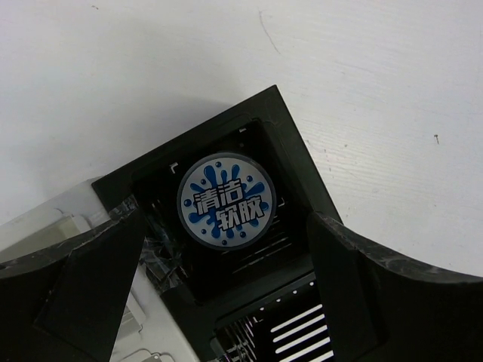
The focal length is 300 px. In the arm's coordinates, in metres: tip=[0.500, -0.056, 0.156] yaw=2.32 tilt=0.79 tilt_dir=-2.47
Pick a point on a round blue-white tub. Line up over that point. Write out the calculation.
Round blue-white tub: pixel (226, 199)
Spot straight below the gripper: (223, 204)
Error right in the picture ≈ 0.001 m
Error up in the picture ≈ 0.003 m
Picture right, in the arm's axes = (cos(yaw), sin(yaw)) = (cos(2.32), sin(2.32)) = (-0.681, 0.732)
Picture up, in the arm's axes = (-sin(yaw), cos(yaw)) = (-0.732, -0.681)
Move = error right × picture right + error up × picture up = 0.001 × (-0.681, 0.732) + 0.003 × (-0.732, -0.681) = (-0.003, -0.001) m
Goal = tip + move = (0.500, -0.056) + (-0.003, -0.001) = (0.497, -0.057) m
Distance to move = √((-0.003)² + (-0.001)²) = 0.003 m
Lined up to begin with (within 0.02 m)? 0.003 < 0.02, so yes
